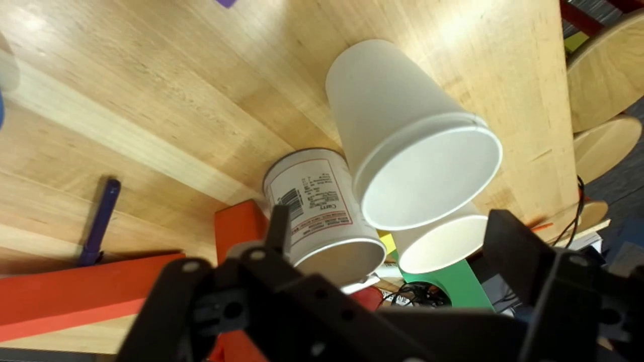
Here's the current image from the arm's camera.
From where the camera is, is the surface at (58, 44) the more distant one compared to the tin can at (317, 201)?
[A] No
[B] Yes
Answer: [A]
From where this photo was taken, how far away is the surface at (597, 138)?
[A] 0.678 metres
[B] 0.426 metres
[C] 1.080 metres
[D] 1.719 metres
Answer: [C]
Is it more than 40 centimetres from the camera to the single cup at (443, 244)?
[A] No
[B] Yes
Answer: [A]
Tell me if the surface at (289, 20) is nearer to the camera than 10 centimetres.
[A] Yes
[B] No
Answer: [B]
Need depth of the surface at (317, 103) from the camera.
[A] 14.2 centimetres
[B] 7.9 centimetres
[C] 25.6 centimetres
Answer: [C]
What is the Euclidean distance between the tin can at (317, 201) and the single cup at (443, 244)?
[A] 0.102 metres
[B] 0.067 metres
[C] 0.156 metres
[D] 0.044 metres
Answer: [A]
